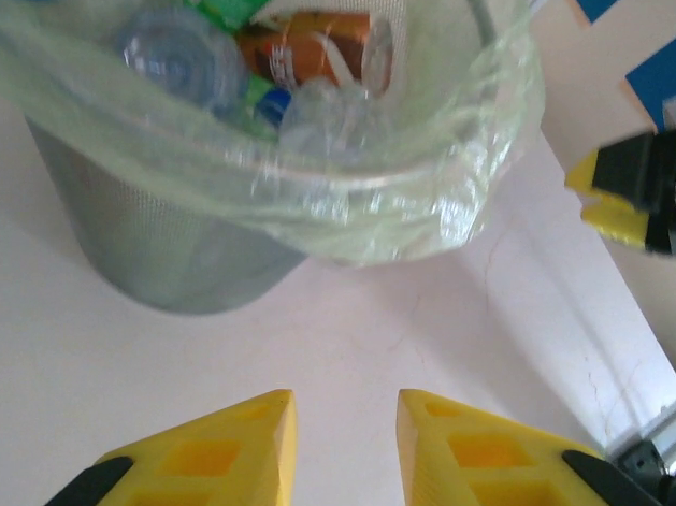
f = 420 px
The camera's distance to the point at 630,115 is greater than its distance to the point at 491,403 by 8.5 in.
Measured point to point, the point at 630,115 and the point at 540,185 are 7.8 in apart.
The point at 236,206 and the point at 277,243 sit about 3.7 in from each other.
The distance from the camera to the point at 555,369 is 21.5 in.
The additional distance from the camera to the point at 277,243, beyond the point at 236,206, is 3.6 in.
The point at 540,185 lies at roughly 27.2 in from the camera.
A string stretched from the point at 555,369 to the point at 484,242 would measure 7.4 in.
